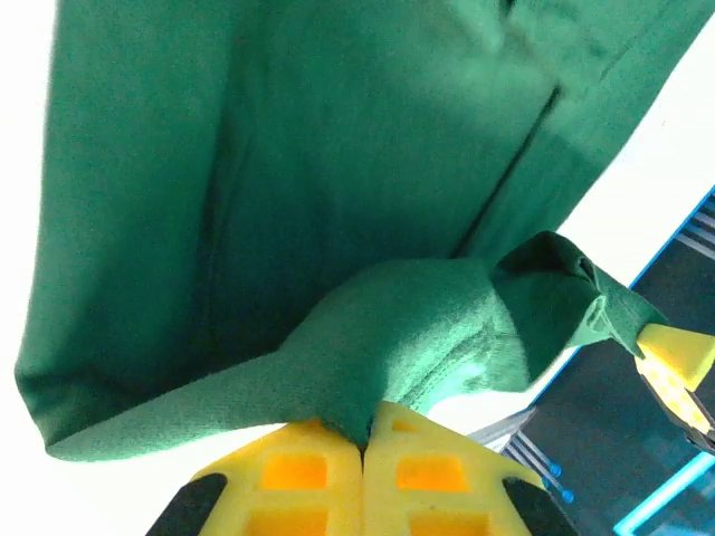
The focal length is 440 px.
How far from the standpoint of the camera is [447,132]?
0.205 m

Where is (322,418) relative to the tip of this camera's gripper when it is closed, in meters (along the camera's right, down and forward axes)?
(-0.008, -0.006, -0.011)

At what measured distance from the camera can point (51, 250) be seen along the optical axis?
136mm

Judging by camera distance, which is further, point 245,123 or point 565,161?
point 565,161

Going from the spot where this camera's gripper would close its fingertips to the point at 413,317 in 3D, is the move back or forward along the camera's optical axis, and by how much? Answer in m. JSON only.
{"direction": "forward", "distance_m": 0.035}

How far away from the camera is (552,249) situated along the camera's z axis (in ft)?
0.751

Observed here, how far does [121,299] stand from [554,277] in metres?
0.193

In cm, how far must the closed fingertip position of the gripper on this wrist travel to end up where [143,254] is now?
10.4

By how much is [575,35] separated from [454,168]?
0.283 feet

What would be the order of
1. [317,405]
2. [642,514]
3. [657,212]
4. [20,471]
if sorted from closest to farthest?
1. [317,405]
2. [20,471]
3. [657,212]
4. [642,514]

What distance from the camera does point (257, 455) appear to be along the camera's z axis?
0.226 feet

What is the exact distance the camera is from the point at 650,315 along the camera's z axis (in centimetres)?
26.9

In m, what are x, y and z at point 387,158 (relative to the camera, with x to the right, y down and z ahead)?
(0.013, -0.049, 0.195)

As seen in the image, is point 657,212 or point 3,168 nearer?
point 3,168

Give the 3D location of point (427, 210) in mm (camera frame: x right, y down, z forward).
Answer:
(38, -31, 234)

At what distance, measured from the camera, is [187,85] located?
0.418 feet

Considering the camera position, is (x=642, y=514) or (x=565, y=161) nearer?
(x=565, y=161)

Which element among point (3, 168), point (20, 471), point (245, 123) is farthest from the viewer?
point (20, 471)

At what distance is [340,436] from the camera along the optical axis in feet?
0.249

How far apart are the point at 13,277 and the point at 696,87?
0.458 metres

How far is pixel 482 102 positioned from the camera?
0.682 ft

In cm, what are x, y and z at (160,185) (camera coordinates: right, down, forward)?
(-6.4, -2.7, 14.1)

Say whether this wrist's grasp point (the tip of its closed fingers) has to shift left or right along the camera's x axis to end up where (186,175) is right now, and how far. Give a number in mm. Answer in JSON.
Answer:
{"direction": "left", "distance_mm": 59}

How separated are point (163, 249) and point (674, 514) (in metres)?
0.786

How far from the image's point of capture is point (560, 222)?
0.340 metres

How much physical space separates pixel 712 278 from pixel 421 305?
0.672 m

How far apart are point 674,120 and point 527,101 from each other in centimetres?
22.1
